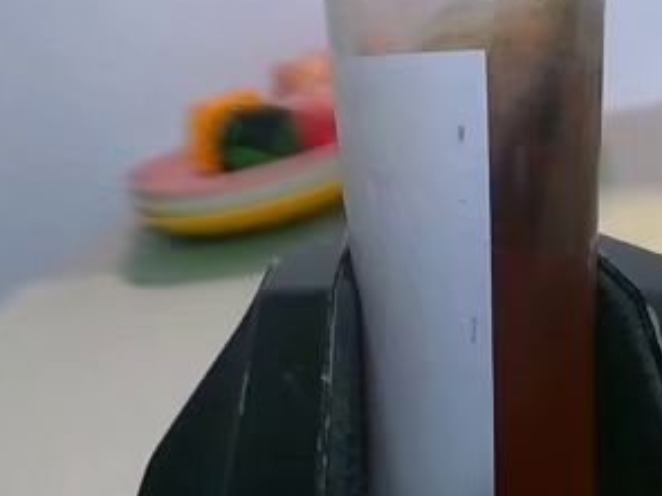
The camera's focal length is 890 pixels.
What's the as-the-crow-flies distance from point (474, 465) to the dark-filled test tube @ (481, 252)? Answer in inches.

~0.8 in

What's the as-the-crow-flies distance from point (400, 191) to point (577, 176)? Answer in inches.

~0.6 in

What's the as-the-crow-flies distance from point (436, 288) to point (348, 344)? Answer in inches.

~0.4 in

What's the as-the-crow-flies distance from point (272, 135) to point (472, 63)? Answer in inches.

~20.3 in

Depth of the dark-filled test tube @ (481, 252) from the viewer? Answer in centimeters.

~7.6 cm

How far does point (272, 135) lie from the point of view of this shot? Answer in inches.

~23.0 in

